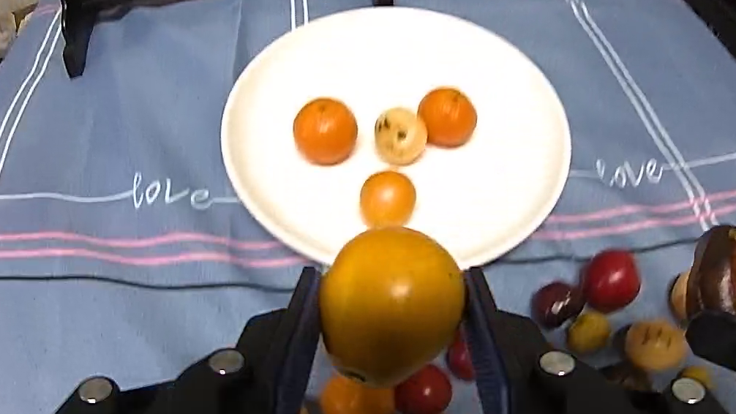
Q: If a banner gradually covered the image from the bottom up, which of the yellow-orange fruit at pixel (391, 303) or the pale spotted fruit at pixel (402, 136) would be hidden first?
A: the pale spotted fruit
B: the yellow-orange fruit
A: B
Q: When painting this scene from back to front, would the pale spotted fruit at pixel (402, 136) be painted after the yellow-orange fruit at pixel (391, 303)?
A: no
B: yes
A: A
